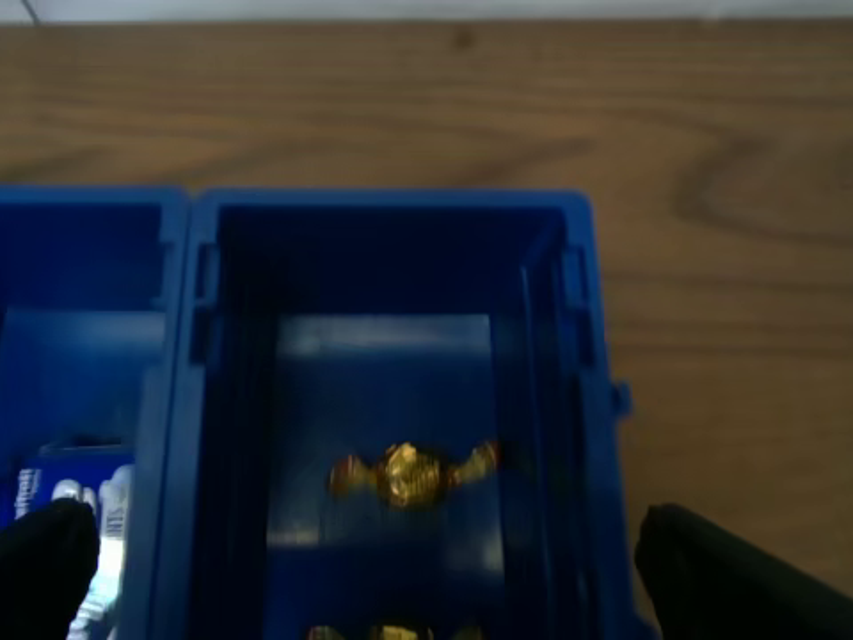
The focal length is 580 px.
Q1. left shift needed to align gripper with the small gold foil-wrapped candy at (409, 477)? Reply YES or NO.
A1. NO

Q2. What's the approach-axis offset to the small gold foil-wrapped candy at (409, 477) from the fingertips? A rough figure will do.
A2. 3in

